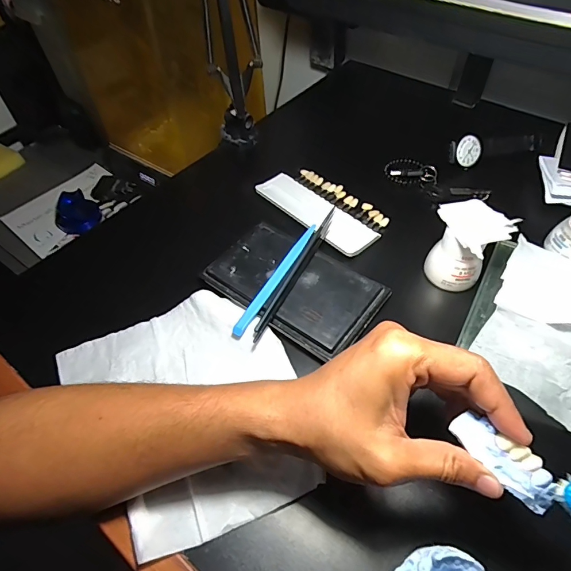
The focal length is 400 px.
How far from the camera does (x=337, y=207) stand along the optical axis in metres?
0.467

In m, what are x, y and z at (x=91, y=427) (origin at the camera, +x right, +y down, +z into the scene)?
(-0.116, 0.085, 0.241)

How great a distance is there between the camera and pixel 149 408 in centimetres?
24.4

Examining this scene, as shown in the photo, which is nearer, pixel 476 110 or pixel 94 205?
pixel 476 110

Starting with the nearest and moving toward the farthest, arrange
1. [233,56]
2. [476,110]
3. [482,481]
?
[482,481] < [233,56] < [476,110]

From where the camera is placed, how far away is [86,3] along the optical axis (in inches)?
25.87

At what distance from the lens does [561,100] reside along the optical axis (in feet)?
1.795

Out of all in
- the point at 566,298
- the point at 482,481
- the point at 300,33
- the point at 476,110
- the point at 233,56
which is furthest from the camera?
the point at 300,33

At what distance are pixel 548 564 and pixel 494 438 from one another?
0.341 ft

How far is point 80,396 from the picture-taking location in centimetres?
25.4

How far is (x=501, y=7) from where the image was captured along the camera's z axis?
0.362 meters

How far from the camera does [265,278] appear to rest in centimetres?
37.4

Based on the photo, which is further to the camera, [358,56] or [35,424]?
[358,56]

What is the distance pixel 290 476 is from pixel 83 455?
13.5 centimetres

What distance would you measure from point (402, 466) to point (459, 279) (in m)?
0.215

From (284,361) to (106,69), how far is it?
0.734 metres

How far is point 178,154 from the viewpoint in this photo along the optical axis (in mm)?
677

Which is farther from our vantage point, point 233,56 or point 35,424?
point 233,56

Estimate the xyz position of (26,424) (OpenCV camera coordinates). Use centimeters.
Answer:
(-15.4, 8.3, 24.1)

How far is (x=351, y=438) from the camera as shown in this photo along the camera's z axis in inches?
8.55

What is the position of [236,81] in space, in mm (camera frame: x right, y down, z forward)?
(-57, -240, 475)

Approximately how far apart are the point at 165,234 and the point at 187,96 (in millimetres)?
212

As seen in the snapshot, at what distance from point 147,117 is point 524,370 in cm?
94.2
